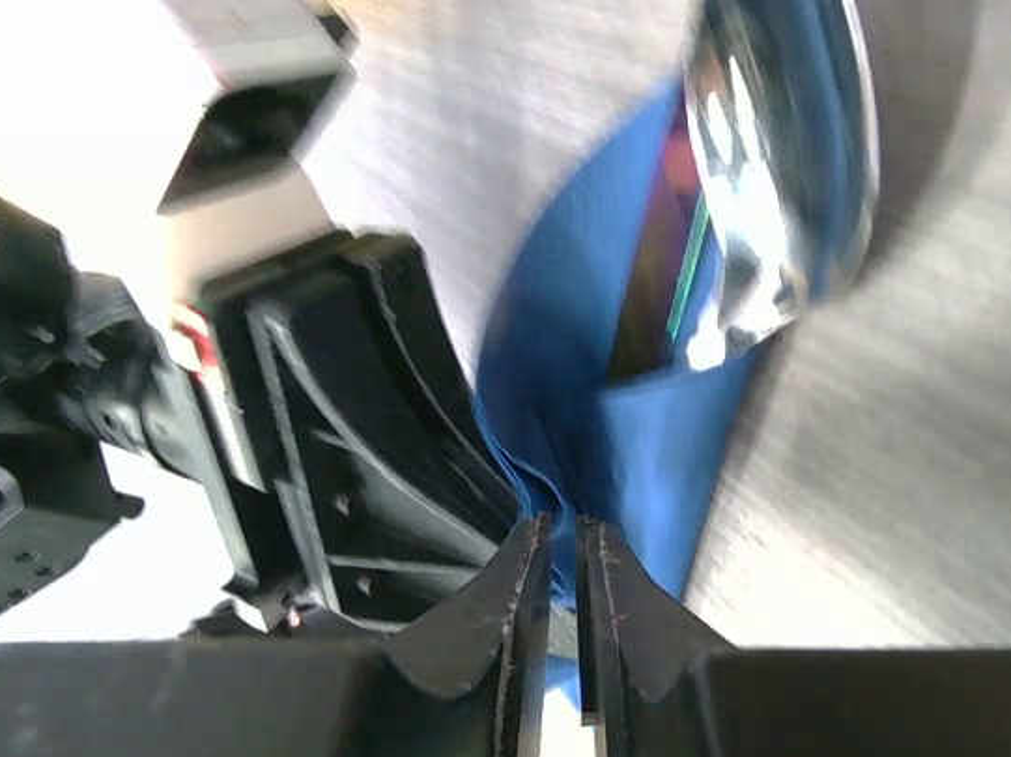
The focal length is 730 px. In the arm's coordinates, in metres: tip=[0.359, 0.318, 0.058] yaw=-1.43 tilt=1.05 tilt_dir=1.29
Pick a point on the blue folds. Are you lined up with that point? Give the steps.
Blue folds: pixel (623, 449)
Going straight down, the gripper lands at: (718, 480)
Offset right in the image ≈ -0.027 m
Offset up in the image ≈ -0.002 m
Image right, in the arm's axes = (cos(yaw), sin(yaw)) = (cos(-1.43), sin(-1.43)) = (0.140, -0.990)
Image up, in the arm's axes = (-sin(yaw), cos(yaw)) = (0.990, 0.140)
Move = offset right × image right + offset up × image up = -0.027 × (0.140, -0.990) + (-0.002) × (0.990, 0.140) = (-0.006, 0.026) m
Goal = tip + move = (0.359, 0.318) + (-0.006, 0.026) = (0.353, 0.344) m
Length of the move = √((-0.006)² + 0.026²) = 0.027 m
Lined up (within 0.02 m)? 0.027 ≥ 0.02, so no
